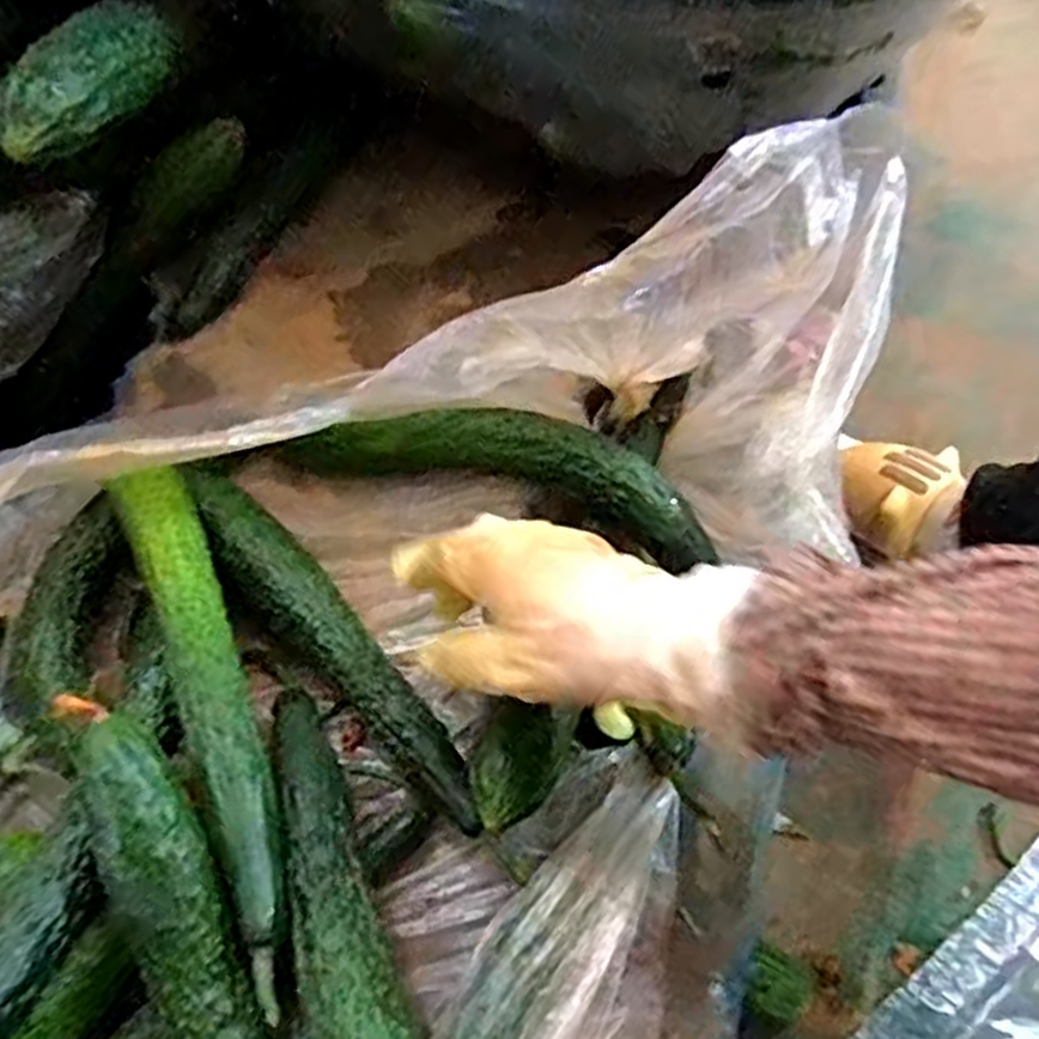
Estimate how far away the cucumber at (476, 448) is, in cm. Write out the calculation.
Edges: (290, 443), (718, 559)
Actual size ≈ 23.6 cm
Size in pixels = √((718 − 290)² + (559 − 443)²) = 443 px
Focal length ≈ 900 px
Distance = focal length × actual size ÷ size in pixels = 900 × 23.6 ÷ 443 = 47.9 cm
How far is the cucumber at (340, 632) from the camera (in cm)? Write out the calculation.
Edges: (192, 464), (476, 833)
Actual size ≈ 22.4 cm
Size in pixels = √((476 − 192)² + (833 − 464)²) = 466 px
Distance = focal length × actual size ÷ size in pixels = 900 × 22.4 ÷ 466 = 43.3 cm
